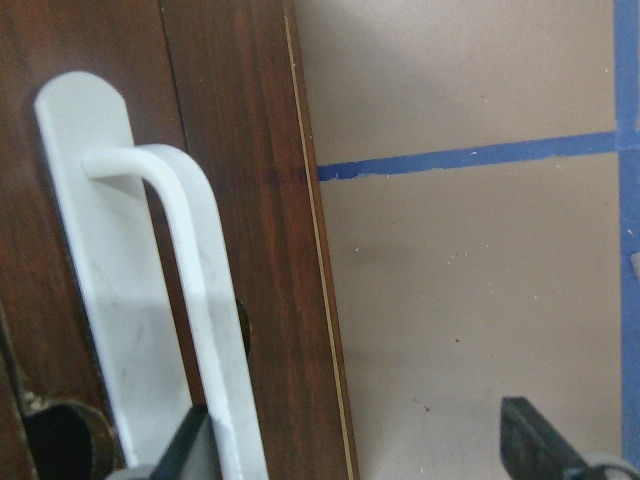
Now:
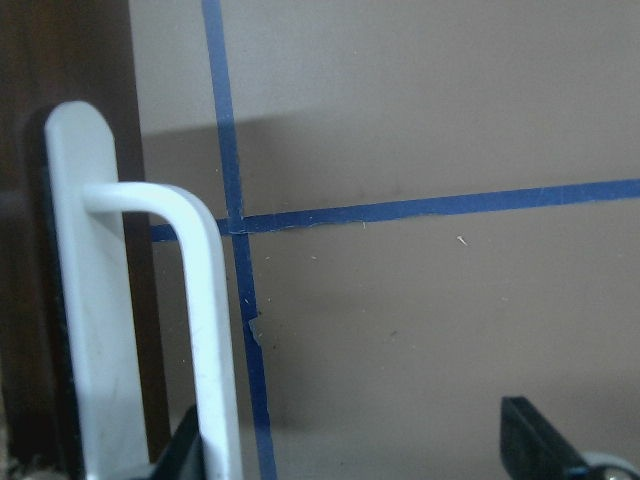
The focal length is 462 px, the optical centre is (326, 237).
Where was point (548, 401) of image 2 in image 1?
out of view
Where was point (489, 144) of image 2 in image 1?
out of view
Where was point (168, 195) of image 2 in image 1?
moved
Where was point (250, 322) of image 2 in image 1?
[632, 257]
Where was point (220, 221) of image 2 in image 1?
[602, 135]
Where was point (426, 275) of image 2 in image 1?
out of view
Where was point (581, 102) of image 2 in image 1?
out of view
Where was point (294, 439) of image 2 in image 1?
out of view
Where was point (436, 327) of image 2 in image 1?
out of view
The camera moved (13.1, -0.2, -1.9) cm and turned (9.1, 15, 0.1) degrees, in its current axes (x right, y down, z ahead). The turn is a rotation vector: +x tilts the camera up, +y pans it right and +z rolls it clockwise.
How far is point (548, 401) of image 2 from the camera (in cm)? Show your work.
Match in image 1: out of view, so can't triangulate
Depth by eye ≈ 25.0 cm
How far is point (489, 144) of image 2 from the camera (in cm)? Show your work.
Match in image 1: out of view, so can't triangulate
Depth by eye ≈ 24.3 cm
